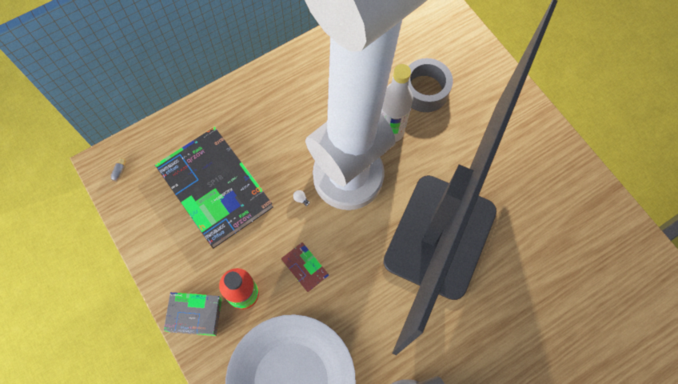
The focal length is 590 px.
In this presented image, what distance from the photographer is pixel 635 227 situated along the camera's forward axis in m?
1.177

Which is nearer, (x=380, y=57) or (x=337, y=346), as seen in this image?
(x=380, y=57)

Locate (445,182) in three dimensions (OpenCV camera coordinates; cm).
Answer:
(21.7, -1.9, 119.7)

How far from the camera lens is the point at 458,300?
44.28 inches

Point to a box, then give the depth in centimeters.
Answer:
(193,314), 108.4 centimeters

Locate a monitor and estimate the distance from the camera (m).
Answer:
(424, 201), 1.183 m

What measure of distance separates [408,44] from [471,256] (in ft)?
1.641

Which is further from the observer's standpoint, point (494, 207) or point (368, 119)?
point (494, 207)

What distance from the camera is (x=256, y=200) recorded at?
1166 millimetres

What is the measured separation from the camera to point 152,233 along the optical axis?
1166 mm

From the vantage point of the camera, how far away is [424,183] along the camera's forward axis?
1196 millimetres

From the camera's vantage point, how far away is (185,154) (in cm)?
119.9

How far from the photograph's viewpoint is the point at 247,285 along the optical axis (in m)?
1.028

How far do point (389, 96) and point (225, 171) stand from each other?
1.197ft

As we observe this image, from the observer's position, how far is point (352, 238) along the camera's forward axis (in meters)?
1.165

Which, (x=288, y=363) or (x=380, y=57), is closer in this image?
(x=380, y=57)

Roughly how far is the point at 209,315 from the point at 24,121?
1.303m

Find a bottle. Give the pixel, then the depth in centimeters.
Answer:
(239,288), 101.5 centimeters

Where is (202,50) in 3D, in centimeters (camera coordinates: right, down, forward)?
(-37.6, -39.2, 162.2)

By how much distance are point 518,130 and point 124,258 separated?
33.43 inches
